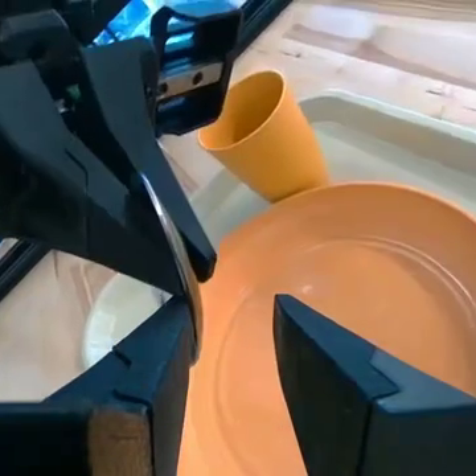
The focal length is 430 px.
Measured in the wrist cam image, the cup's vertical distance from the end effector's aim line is 16 millimeters up.
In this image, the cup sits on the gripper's right.
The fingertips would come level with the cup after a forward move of 211 millimeters.
